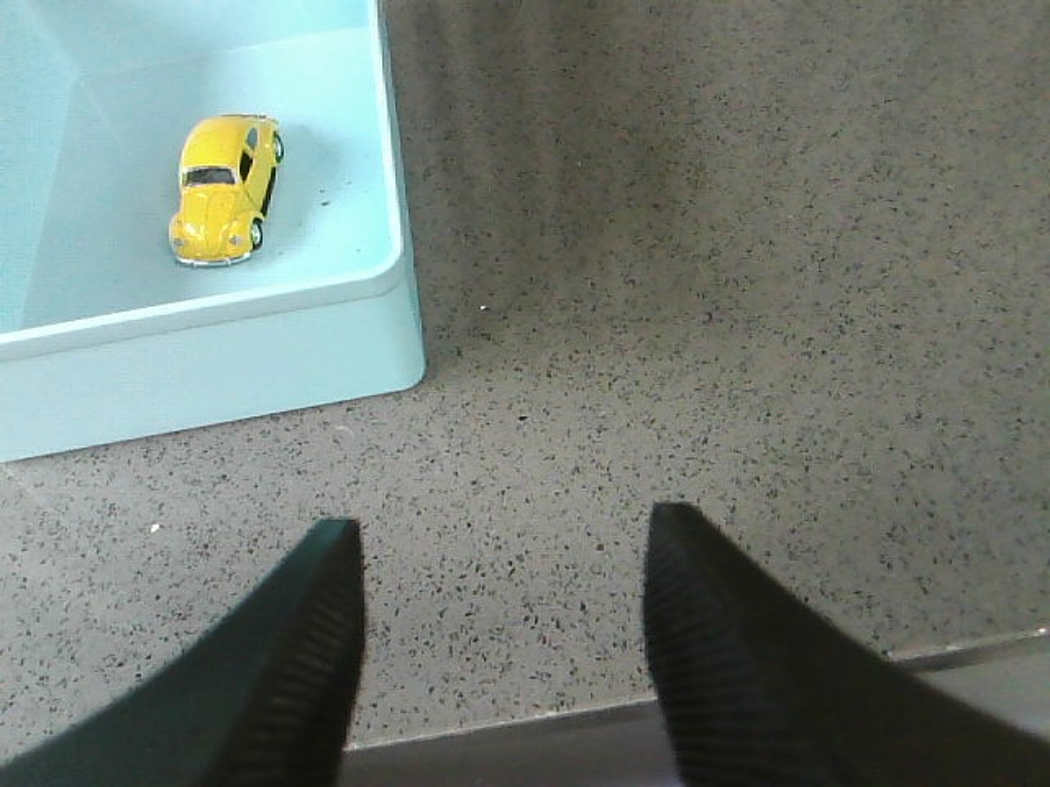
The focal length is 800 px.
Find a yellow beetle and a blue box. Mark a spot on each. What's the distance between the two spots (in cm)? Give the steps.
Yellow beetle: pixel (232, 151), depth ≈ 44.8 cm
Blue box: pixel (125, 343), depth ≈ 32.6 cm
Gap across the image ≈ 10.8 cm
Depth gap = 44.8 − 32.6 = 12.2 cm
Straight-line distance = √(gap across the image² + depth gap²) = √(10.8² + 12.2²) = 16.3 cm
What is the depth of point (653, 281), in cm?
42.8
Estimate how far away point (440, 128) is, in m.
0.51
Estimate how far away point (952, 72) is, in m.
0.49
